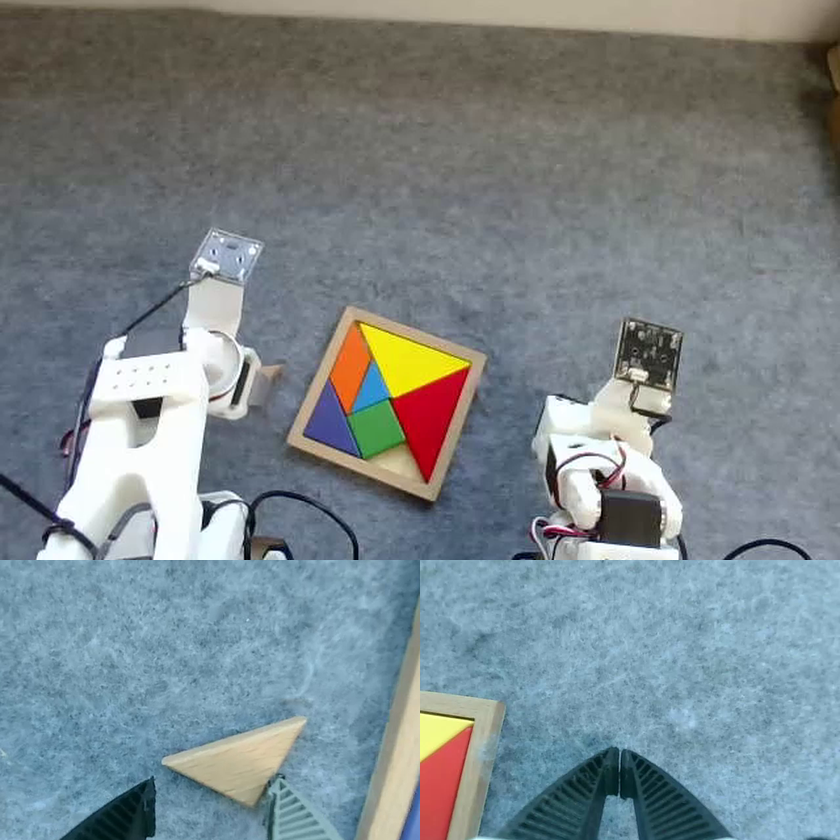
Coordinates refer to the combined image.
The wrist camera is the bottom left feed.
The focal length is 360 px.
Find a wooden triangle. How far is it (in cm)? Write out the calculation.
Position in the image: (240, 765)
Opposite edges: (232, 736), (253, 805)
Size in the image = √((253 − 232)² + (805 − 736)²) = 72 px
Actual size ≈ 2.5 cm
Distance from the camera = focal length × actual size / size in the image = 360 × 2.5 / 72 = 12.5 cm
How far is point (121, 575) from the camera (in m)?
0.12
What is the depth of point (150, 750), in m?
0.13
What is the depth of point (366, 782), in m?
0.12
